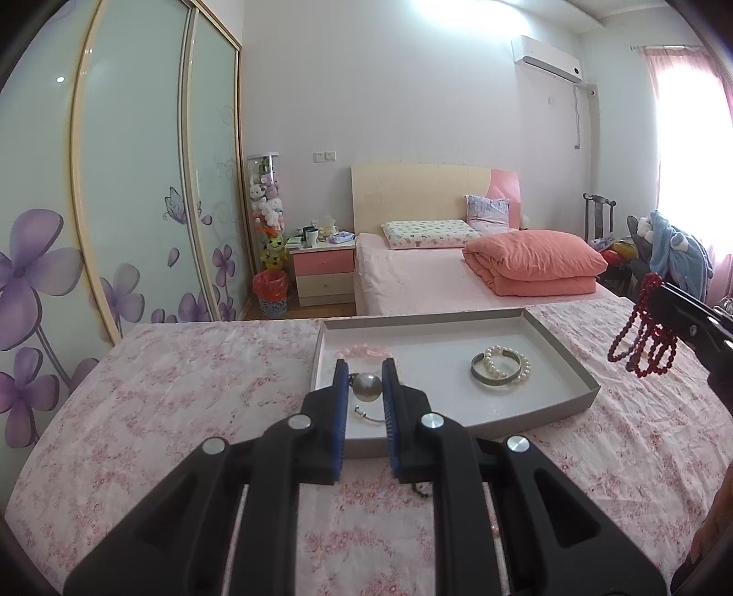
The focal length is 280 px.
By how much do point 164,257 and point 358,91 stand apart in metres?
1.81

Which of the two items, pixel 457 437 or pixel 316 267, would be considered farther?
pixel 316 267

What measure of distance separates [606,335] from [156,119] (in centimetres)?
171.2

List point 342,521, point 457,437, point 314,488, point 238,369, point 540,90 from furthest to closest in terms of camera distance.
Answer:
point 540,90 > point 238,369 > point 314,488 > point 342,521 > point 457,437

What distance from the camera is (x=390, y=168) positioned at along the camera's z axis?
2.00m

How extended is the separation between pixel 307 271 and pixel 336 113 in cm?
125.6

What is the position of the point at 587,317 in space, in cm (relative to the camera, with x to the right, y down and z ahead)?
(43.6, 3.6, 42.6)

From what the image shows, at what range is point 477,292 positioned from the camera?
1.24 m

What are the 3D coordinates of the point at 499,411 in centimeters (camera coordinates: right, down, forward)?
(14.6, 12.3, 26.7)

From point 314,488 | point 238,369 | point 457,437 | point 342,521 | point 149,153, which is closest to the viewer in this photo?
point 457,437

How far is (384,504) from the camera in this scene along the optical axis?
7.32 inches

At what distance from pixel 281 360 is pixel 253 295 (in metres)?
2.02

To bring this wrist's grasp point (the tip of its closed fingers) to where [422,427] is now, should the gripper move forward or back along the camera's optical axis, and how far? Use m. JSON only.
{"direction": "back", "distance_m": 0.059}

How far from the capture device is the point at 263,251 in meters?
2.04

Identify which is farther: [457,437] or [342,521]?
[342,521]

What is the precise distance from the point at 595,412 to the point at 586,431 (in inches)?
1.49

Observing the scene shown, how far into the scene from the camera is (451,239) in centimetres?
179.2

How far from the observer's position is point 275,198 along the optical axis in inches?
75.13

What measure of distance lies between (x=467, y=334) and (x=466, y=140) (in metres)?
2.20

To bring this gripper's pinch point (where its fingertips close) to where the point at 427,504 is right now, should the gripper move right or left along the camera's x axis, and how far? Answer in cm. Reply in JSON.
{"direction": "right", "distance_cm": 5.1}

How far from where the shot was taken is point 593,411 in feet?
0.77

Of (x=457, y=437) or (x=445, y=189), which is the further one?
(x=445, y=189)

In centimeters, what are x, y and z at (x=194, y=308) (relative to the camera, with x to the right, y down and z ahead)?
(-91.4, 4.9, 130.7)

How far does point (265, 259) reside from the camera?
6.795 ft

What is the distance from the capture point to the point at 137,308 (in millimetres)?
835

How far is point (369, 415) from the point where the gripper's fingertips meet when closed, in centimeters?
17.0

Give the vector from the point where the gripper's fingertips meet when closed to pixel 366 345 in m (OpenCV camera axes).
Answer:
(0.001, 0.027, 0.246)
